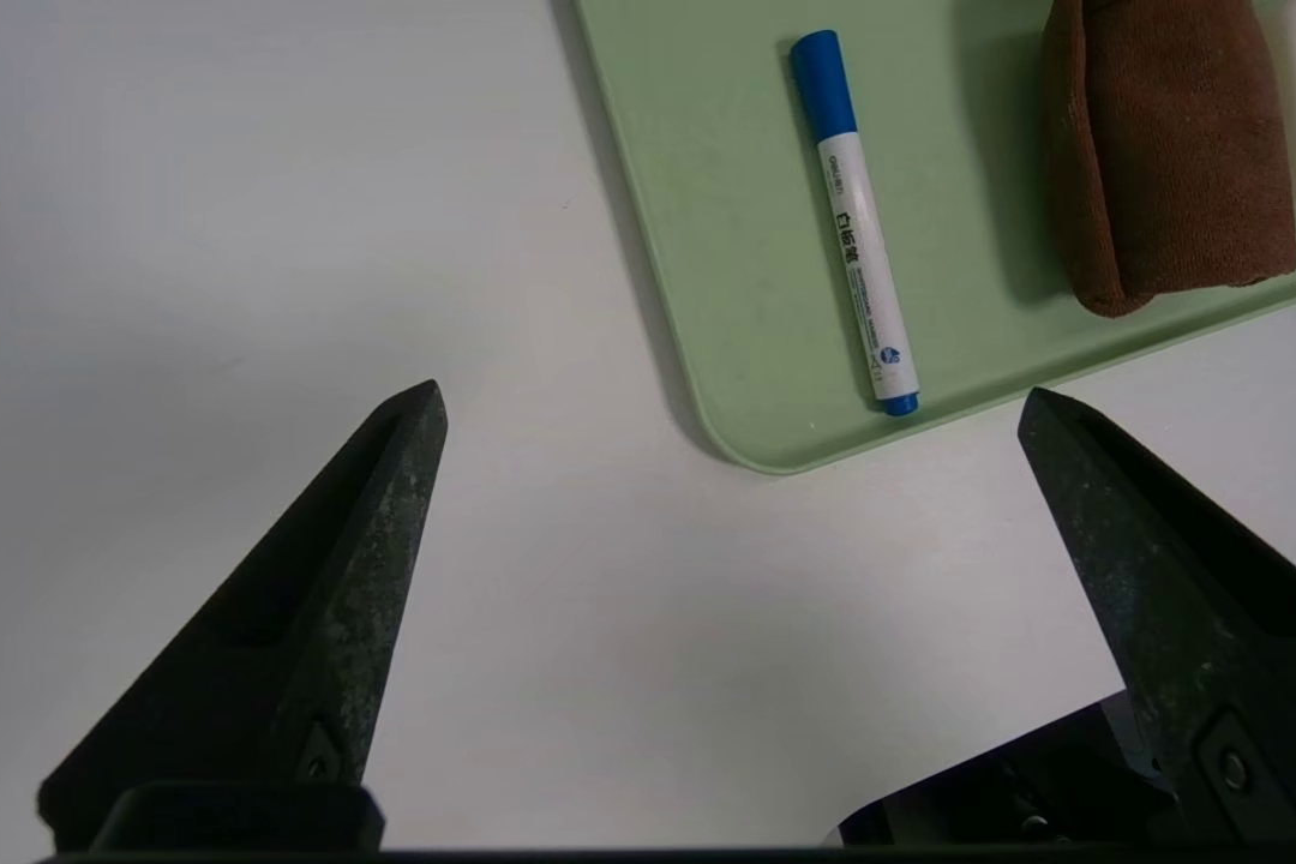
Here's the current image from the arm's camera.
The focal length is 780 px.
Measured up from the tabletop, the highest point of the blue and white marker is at 1.8 centimetres.
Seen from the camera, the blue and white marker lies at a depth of 28.3 centimetres.
